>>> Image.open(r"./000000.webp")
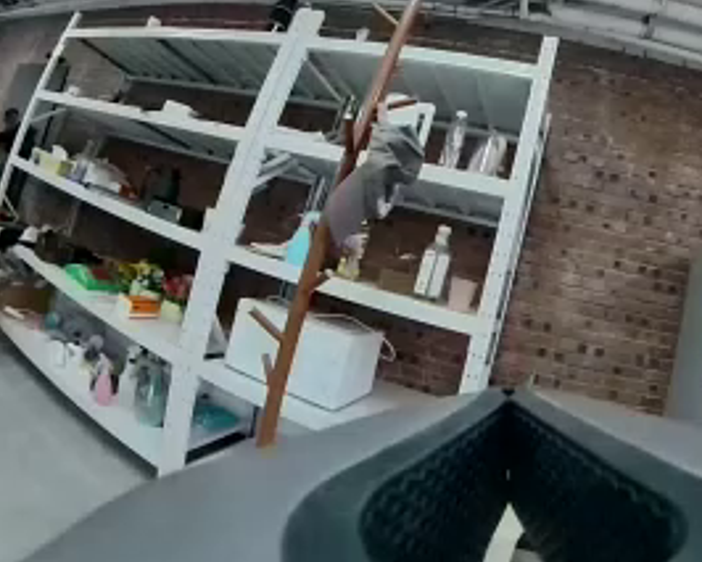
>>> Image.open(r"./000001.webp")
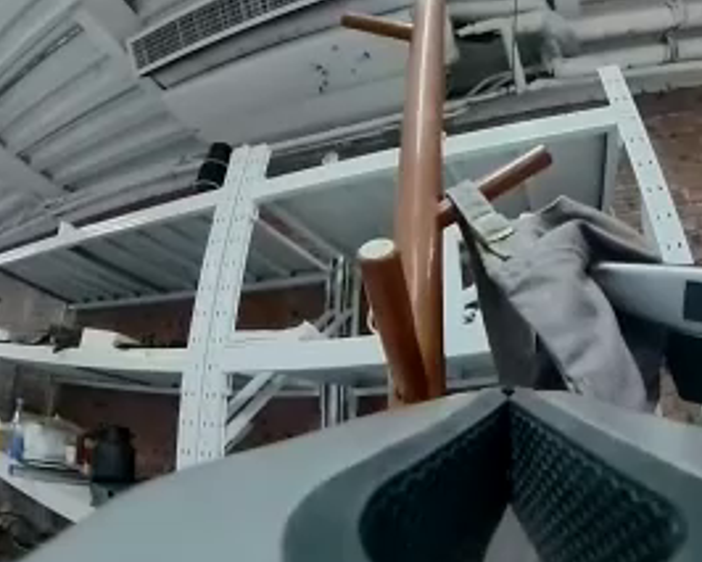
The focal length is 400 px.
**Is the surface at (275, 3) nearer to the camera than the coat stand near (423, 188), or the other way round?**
The coat stand near (423, 188).

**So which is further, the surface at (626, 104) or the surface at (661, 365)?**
The surface at (626, 104).

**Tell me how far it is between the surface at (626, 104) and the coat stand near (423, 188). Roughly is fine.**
~0.7 m.

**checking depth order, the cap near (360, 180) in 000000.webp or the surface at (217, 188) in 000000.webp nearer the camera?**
The cap near (360, 180) in 000000.webp.

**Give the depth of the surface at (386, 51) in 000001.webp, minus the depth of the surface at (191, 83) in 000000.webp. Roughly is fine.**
-1.1 m.

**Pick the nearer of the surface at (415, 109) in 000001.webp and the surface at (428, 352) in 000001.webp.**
The surface at (428, 352) in 000001.webp.

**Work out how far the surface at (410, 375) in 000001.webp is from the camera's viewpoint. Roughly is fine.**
~0.2 m.

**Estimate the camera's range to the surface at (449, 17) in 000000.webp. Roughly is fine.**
~1.8 m.

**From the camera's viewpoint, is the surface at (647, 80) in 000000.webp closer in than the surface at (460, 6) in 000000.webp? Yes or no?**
Yes.

